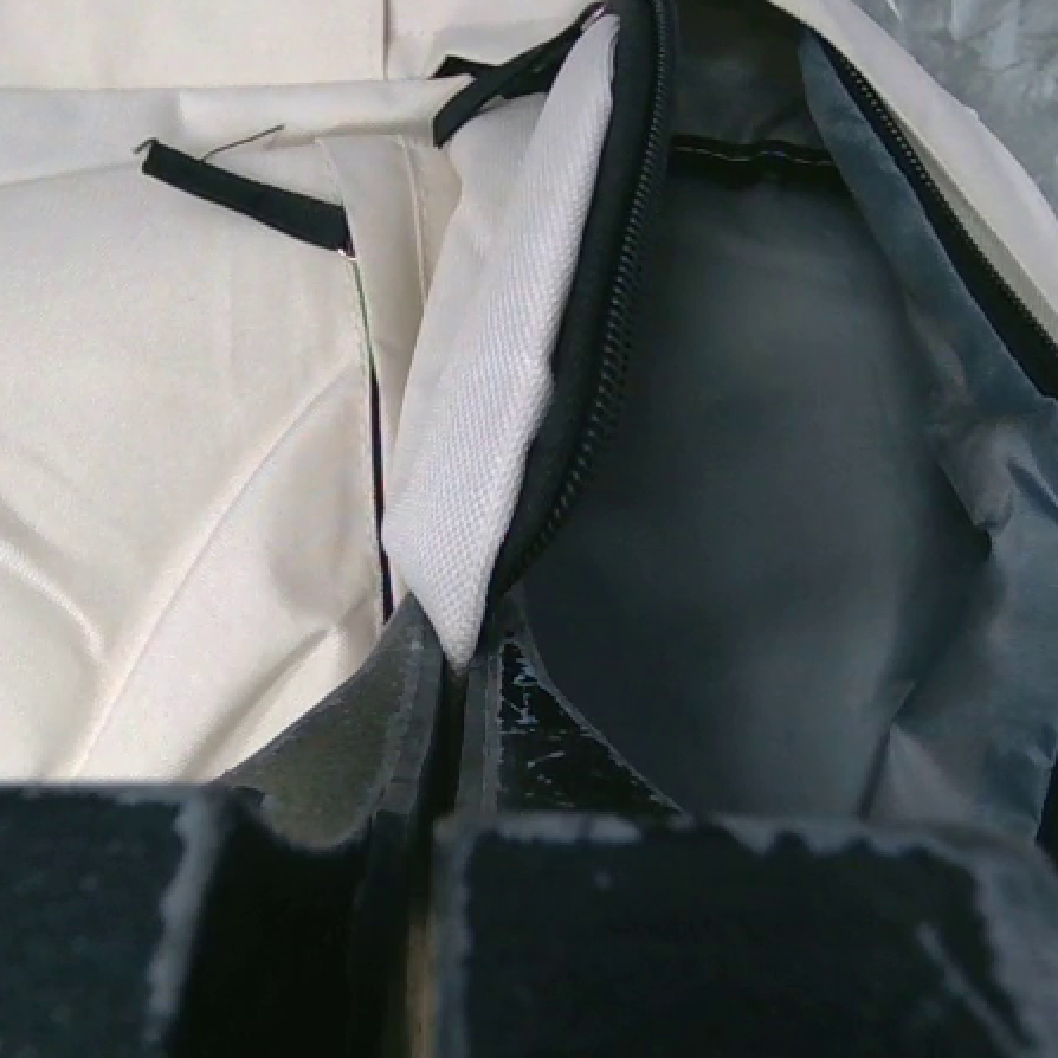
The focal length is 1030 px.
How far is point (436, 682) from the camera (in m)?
0.10
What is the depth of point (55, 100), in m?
0.28
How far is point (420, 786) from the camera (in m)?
0.08
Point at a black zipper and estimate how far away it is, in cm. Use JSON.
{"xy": [1030, 342], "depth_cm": 22.5}
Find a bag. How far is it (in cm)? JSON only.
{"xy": [181, 289], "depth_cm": 27.3}
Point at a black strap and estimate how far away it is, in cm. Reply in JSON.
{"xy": [299, 216], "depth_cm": 27.1}
